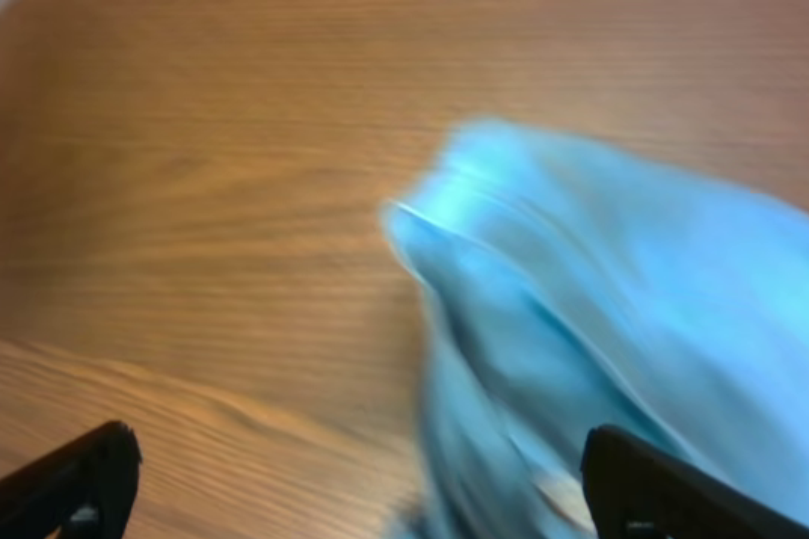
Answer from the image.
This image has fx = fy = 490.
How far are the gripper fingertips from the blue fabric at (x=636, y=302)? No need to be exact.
The blue fabric at (x=636, y=302) is 14 centimeters away.
